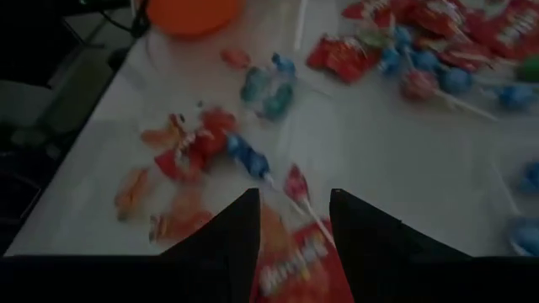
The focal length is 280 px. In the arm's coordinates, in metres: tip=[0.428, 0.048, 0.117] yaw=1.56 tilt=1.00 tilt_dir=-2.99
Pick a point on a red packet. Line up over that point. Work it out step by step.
Red packet: at (295, 265)
Where the gripper would land: (323, 265)
Gap right in the picture ≈ -0.021 m
Gap up in the picture ≈ 0.002 m
Picture right, in the arm's axes = (cos(yaw), sin(yaw)) = (cos(1.56), sin(1.56)) = (0.011, 1.000)
Picture up, in the arm's axes = (-sin(yaw), cos(yaw)) = (-1.000, 0.011)
Move = gap right × picture right + gap up × picture up = -0.021 × (0.011, 1.000) + 0.002 × (-1.000, 0.011) = (-0.002, -0.021) m
New position = tip + move = (0.428, 0.048) + (-0.002, -0.021) = (0.426, 0.027) m
Length of the move = √((-0.002)² + (-0.021)²) = 0.021 m
Already lined up (within 0.02 m)? 0.021 ≥ 0.02, so no
